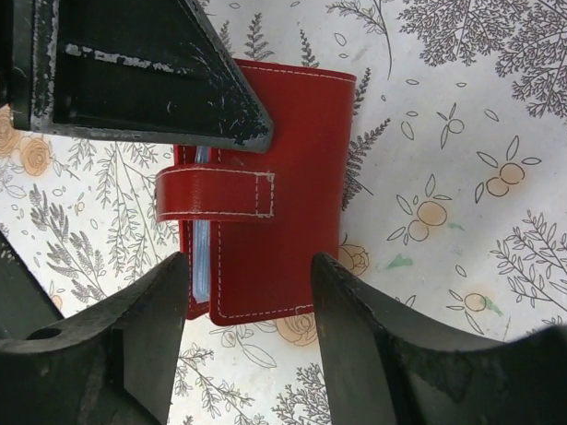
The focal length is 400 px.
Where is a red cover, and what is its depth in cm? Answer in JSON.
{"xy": [267, 195], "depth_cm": 15.7}
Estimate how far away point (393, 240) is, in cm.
19.0
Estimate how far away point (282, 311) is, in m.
0.17
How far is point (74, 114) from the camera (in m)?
0.12
